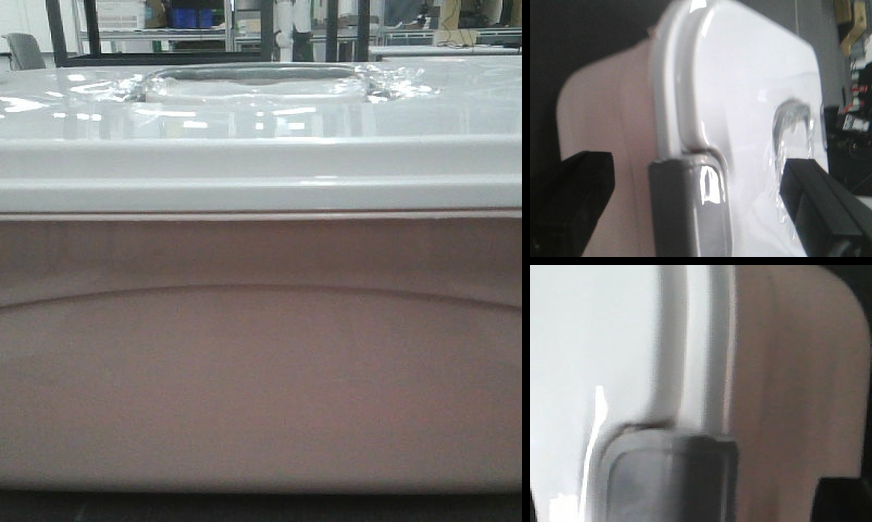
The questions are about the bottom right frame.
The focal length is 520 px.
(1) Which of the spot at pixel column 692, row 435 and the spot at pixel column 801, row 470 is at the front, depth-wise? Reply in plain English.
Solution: The nearer one is the spot at pixel column 692, row 435.
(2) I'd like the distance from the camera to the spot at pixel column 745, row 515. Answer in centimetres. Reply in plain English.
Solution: Close to 15 cm.
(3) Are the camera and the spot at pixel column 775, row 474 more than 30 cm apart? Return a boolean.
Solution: False
